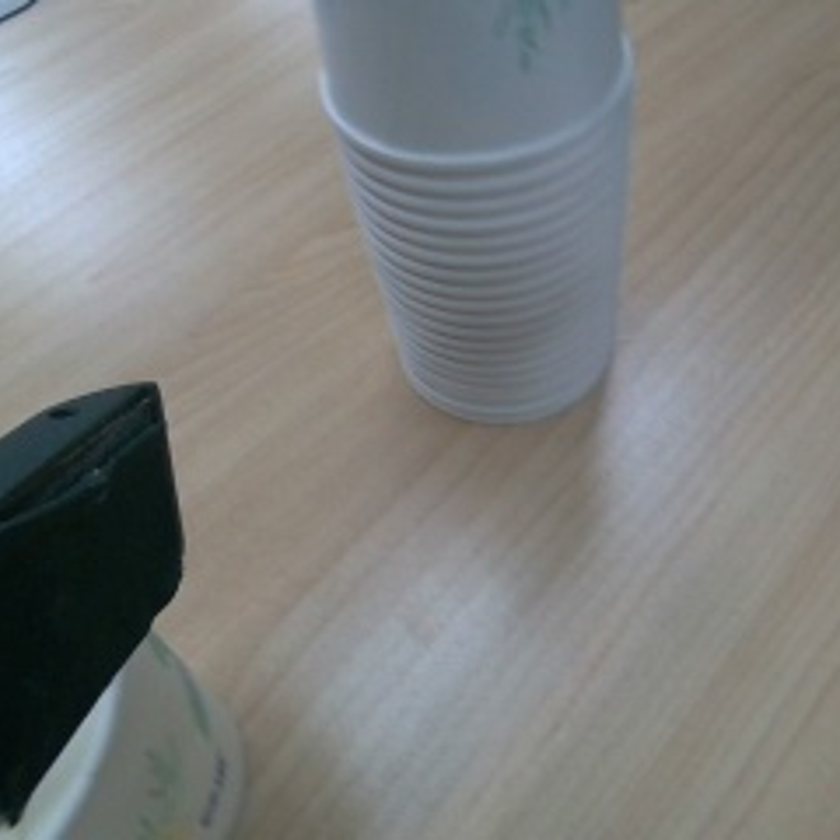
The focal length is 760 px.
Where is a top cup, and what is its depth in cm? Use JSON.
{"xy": [460, 78], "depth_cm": 14.5}
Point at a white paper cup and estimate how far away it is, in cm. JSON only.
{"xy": [145, 775], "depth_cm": 13.5}
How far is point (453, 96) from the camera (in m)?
0.147
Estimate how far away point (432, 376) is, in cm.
23.0
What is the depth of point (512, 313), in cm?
19.5
